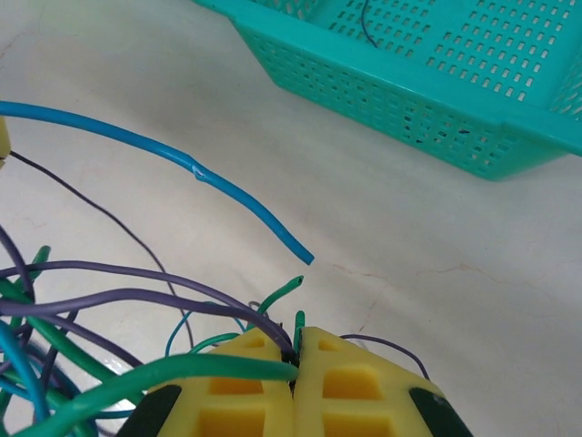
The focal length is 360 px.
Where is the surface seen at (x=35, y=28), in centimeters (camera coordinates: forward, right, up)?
(38.9, -27.9, 20.8)

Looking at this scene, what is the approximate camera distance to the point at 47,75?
0.36m

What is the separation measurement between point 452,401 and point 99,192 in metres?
0.29

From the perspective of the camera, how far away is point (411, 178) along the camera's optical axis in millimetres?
253

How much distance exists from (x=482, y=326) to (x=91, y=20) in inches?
18.08

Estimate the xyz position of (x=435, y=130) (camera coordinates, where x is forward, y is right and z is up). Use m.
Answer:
(0.209, 0.086, 0.052)

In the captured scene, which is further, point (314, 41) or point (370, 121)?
point (370, 121)

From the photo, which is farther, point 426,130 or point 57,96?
point 57,96

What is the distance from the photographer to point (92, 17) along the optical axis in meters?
0.38

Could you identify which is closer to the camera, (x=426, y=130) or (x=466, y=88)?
(x=466, y=88)

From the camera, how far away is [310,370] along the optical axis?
0.07 meters

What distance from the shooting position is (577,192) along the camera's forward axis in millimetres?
231

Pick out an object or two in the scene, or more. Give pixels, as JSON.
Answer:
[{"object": "green cable", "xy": [183, 372]}]

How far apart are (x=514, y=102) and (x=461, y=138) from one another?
57mm

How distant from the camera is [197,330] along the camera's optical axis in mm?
236

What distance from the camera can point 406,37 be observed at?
29.6cm

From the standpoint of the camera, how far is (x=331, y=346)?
8.0 cm

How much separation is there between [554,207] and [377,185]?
11.3 cm
